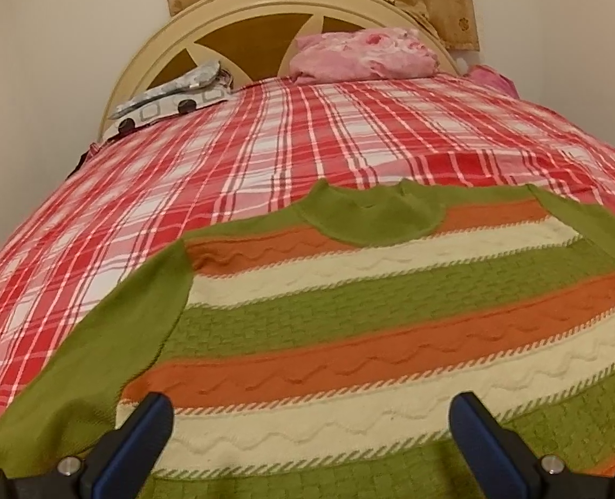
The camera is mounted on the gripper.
What distance separates the red plaid bedspread at <264, 148> from the spot at <485, 345>?
=> 0.446 m.
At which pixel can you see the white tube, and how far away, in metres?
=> Not in view.
What depth would a depth sensor at the camera report for the striped sweater at <404, 343>?
=> 0.168 m.
Is a headboard in the frame? (Y/N)
=> Y.
